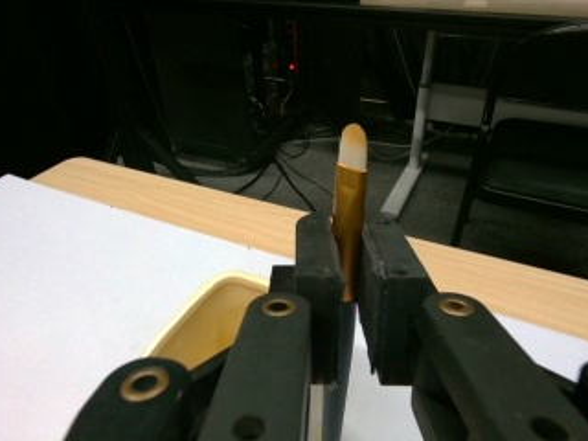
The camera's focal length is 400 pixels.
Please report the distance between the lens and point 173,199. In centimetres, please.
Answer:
54.1 centimetres
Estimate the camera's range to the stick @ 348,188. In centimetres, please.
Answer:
9.5 centimetres
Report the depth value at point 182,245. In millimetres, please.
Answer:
434 millimetres
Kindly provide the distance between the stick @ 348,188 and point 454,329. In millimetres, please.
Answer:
43 millimetres
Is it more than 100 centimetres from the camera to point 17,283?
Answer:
nope
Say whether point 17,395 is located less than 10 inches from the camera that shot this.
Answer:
nope
